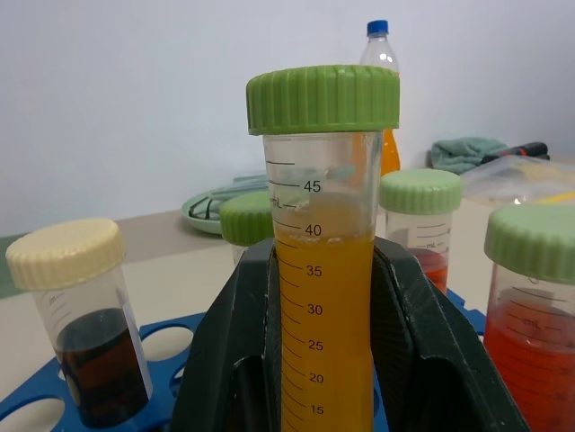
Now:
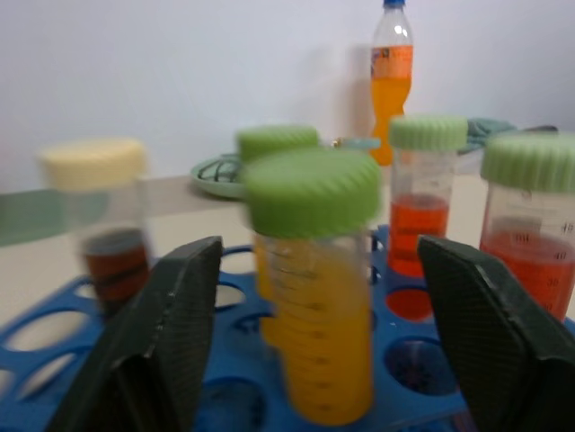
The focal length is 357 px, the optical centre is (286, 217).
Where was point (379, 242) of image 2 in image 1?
hidden
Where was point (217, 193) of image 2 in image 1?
[210, 231]
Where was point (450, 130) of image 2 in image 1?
[444, 190]
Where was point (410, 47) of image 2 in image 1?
[396, 73]
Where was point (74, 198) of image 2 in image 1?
[47, 294]
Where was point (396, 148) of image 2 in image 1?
[389, 209]
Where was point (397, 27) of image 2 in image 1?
[382, 54]
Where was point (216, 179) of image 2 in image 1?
[207, 215]
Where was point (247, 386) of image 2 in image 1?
out of view
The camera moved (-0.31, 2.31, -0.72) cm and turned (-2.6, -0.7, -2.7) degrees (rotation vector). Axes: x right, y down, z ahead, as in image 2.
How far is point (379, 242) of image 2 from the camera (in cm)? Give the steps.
Match in image 1: hidden, so can't triangulate
Estimated depth ≈ 21.4 cm
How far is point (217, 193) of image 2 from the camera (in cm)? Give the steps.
Match in image 1: (210, 231)
Lens distortion: small
Without the rotation = (210, 231) rotated by (2.6, 0.7, 2.7) degrees = (214, 211)
Disparity in y = 211 - 193 = 18 px
Pixels from centre = 211 - 217 = -6 px
Depth = (focal length · move down - pixels from centre · move ahead) / disparity = (357 · 2.31 - (-6) · (-0.72)) / 18 = (824.67 - 4.32) / 18 = 820.35 / 18 = 45.6 cm
